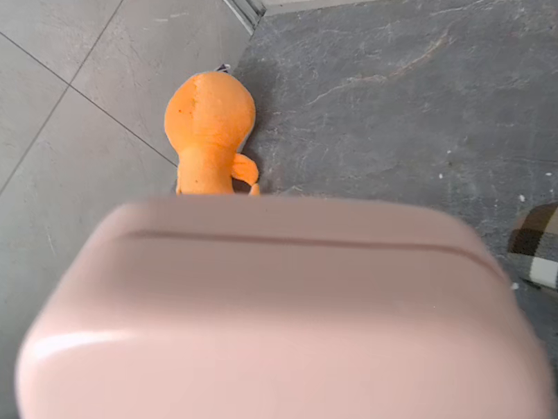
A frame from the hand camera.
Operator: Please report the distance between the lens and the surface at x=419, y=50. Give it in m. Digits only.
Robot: 0.509
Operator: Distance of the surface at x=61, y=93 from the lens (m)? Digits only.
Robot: 0.623
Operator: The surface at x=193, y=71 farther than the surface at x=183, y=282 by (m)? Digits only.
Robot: 0.695
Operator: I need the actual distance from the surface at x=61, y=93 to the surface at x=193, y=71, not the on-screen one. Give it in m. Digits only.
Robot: 0.213
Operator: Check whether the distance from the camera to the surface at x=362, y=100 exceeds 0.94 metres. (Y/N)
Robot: N
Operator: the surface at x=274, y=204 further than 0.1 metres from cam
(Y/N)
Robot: N
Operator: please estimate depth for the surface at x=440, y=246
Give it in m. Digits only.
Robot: 0.069
